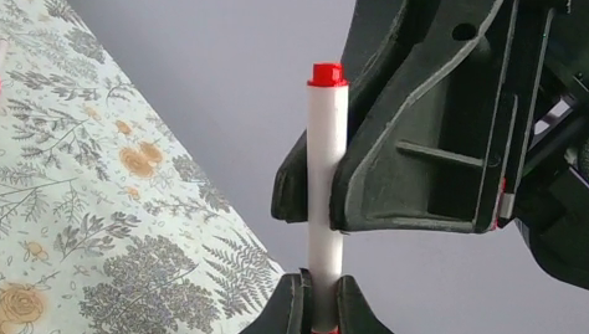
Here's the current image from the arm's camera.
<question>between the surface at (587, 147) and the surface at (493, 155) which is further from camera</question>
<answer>The surface at (587, 147)</answer>
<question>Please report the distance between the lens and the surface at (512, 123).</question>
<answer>Roughly 185 millimeters</answer>
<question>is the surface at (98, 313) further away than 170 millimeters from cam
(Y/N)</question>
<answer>Y</answer>
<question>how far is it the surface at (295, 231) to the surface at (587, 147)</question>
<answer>Roughly 473 millimeters</answer>
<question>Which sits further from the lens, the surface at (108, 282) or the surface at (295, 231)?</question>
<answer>The surface at (295, 231)</answer>
